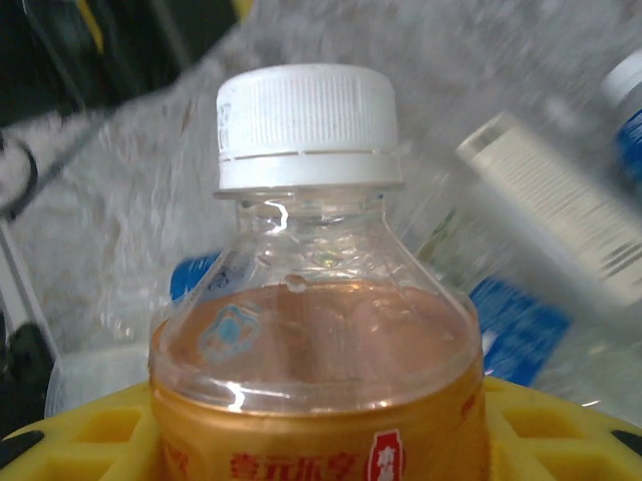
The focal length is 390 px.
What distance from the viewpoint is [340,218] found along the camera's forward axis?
0.238ft

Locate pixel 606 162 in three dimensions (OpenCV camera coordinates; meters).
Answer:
(0.193, -0.053, 0.263)

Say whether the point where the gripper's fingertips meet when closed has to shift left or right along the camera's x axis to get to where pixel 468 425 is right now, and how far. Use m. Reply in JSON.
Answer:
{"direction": "right", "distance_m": 0.021}

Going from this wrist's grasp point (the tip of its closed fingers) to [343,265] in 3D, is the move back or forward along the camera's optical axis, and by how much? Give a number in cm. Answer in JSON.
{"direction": "back", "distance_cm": 2.1}

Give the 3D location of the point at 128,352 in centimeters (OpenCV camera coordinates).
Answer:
(-17.4, 10.0, 34.9)

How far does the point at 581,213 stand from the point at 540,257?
3.0 cm

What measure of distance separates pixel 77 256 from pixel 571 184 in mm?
464

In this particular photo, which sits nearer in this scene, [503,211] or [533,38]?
[503,211]

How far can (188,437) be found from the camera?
0.179 ft

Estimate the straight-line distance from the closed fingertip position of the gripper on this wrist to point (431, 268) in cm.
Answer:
20.4

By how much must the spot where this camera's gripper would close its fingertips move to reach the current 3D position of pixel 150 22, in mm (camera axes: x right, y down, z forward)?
(-66, -118, 53)

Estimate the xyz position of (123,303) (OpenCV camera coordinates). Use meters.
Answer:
(-0.193, 0.060, 0.378)

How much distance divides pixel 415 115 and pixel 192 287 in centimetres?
22.9

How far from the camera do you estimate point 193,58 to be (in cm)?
15.4

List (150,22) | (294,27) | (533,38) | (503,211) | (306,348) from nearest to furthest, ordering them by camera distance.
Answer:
(306,348)
(150,22)
(503,211)
(533,38)
(294,27)

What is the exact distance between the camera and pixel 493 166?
0.758 ft

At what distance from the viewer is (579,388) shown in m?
0.224

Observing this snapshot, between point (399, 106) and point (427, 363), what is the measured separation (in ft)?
1.046

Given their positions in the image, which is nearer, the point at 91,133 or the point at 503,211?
the point at 503,211

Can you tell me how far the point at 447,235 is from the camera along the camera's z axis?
285 millimetres

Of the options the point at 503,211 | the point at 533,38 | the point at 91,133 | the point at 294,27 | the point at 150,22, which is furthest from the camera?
the point at 91,133

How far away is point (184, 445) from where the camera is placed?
55 mm

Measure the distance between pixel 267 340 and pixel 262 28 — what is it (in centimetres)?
48.2

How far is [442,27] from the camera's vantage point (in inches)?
14.09

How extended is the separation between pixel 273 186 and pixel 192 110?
431mm

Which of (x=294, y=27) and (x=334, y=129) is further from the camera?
(x=294, y=27)

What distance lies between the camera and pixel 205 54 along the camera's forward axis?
0.158 metres
